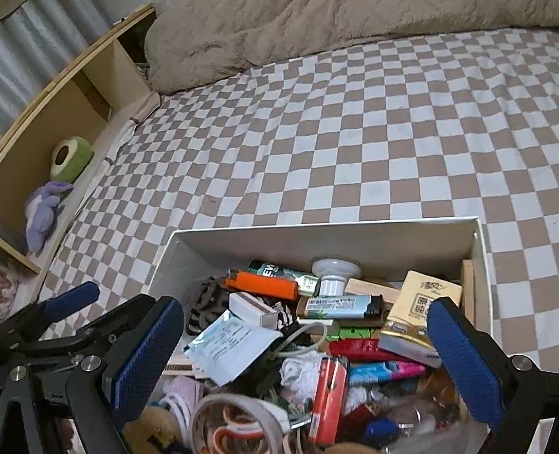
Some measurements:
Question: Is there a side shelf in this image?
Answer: Yes.

